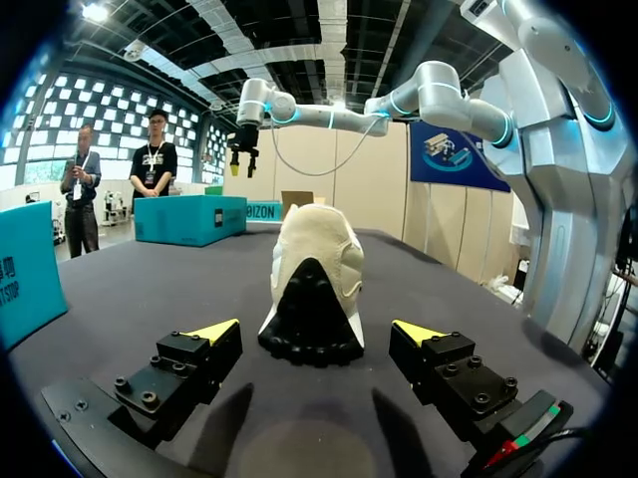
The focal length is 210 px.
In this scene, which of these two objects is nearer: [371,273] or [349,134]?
[371,273]

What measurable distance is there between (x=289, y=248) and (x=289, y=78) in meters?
6.627

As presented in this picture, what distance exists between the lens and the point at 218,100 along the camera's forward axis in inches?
206.73

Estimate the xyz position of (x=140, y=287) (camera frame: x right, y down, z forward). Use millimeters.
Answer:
(-268, 66, 230)

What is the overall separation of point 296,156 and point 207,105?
19.904 feet

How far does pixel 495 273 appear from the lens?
79.48 inches

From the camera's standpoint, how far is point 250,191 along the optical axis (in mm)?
2491

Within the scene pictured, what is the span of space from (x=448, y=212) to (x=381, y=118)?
74.14 inches

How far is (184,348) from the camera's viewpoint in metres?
0.064

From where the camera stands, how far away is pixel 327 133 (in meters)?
2.173

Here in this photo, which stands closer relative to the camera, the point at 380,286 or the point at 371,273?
the point at 380,286

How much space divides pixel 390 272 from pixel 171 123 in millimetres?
7479

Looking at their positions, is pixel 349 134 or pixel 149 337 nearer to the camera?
pixel 149 337

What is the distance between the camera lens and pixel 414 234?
87.04 inches

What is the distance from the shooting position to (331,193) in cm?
228.9

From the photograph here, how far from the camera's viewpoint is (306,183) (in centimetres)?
232.4

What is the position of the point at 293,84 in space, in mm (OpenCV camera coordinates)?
(-710, -4770, 4961)

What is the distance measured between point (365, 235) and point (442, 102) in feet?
2.055

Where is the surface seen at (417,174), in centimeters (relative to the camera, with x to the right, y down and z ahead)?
(96.4, -66.4, 179.9)

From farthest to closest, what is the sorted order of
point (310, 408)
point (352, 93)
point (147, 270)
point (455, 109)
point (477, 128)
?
point (352, 93) → point (477, 128) → point (455, 109) → point (147, 270) → point (310, 408)

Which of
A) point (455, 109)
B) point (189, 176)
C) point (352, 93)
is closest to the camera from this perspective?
point (455, 109)

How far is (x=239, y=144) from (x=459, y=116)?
0.663 metres

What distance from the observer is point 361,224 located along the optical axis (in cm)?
230.2
